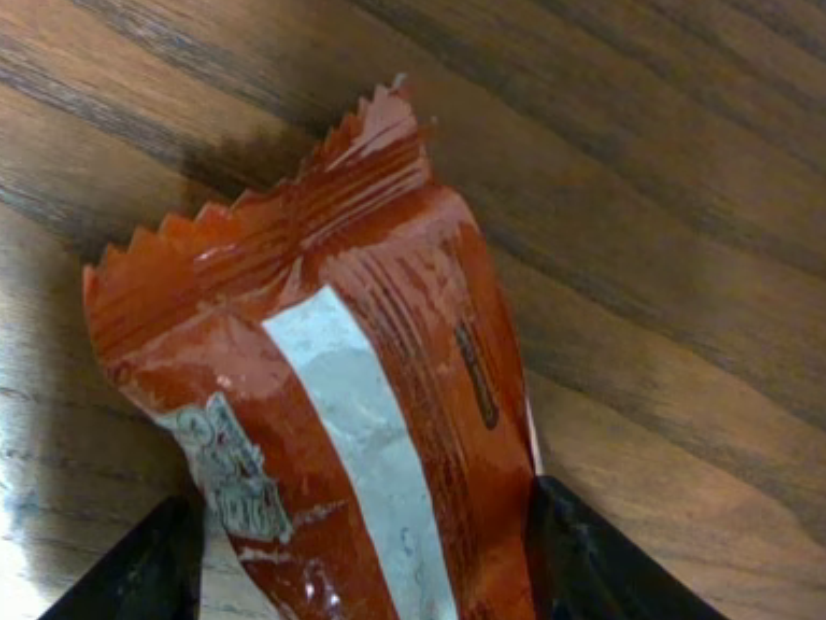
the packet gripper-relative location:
Left 0.4 cm, up 3.4 cm, back 0.3 cm
